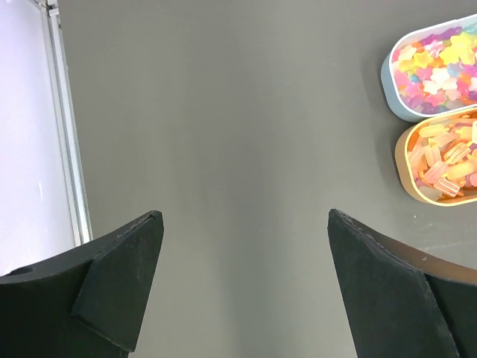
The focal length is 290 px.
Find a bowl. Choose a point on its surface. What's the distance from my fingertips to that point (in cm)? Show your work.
Where the fingertips would meet: at (244, 217), depth ≈ 14.9 cm
Bowl: at (448, 44), depth ≈ 34.5 cm
Ahead = object depth - fingertip depth = 34.5 - 14.9 = 19.6 cm
Right of the fingertips ≈ 24.6 cm
Down from the fingertips ≈ -18.1 cm
Distance = √(ahead² + right² + down²) = √(19.6² + 24.6² + (-18.1)²) = 36.3 cm
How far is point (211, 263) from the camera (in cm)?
40.5
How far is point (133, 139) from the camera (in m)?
0.426
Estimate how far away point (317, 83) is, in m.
0.389
